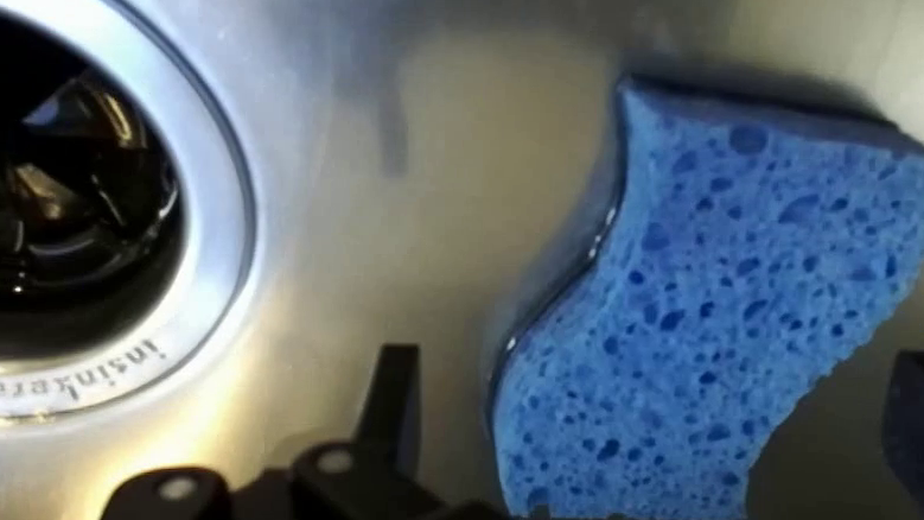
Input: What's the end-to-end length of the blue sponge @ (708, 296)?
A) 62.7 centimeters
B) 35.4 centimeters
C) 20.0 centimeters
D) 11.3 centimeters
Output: D
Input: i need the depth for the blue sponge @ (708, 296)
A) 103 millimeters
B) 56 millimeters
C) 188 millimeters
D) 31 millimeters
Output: C
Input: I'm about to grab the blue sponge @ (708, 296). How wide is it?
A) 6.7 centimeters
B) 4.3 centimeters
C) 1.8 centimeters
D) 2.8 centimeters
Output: A
